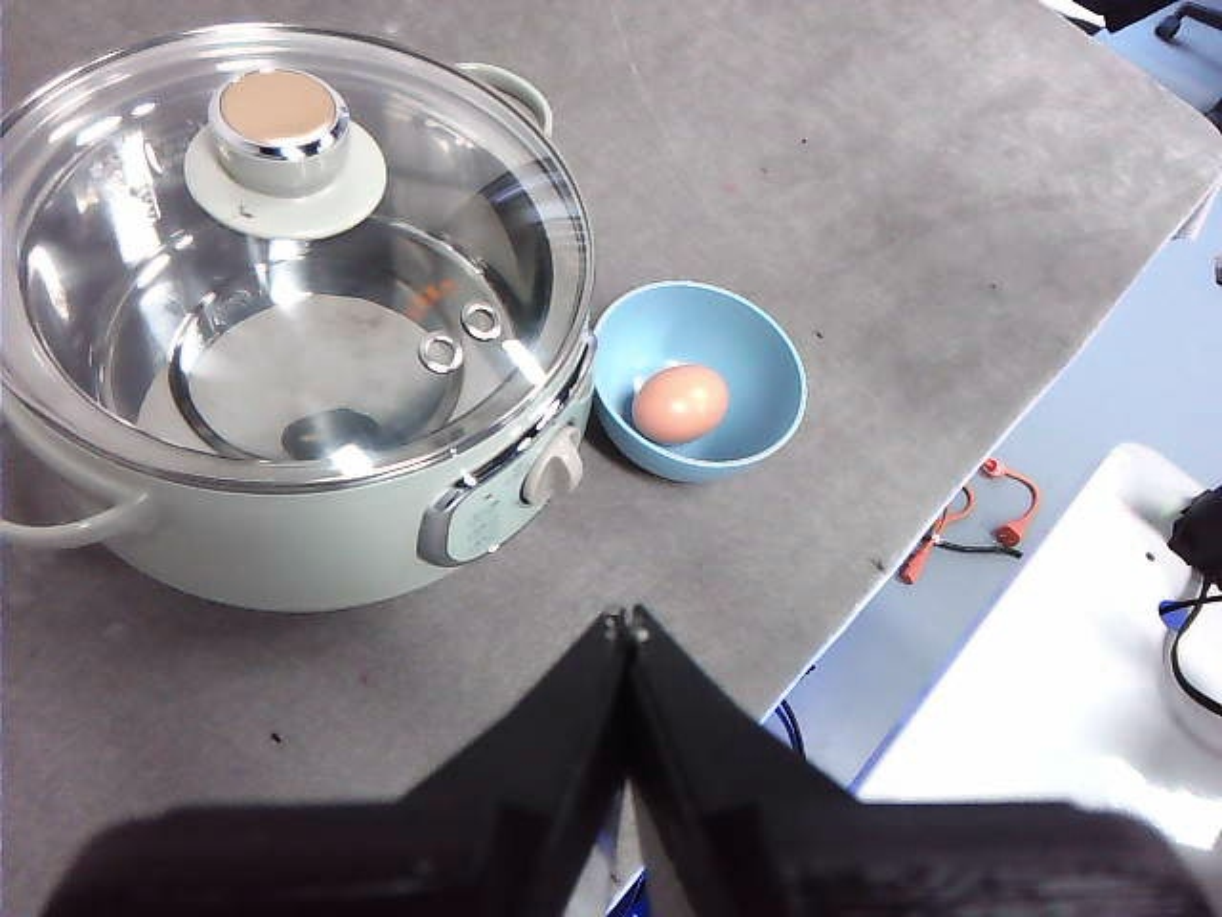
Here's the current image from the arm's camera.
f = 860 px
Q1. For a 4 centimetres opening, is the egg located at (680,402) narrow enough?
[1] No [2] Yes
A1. 1

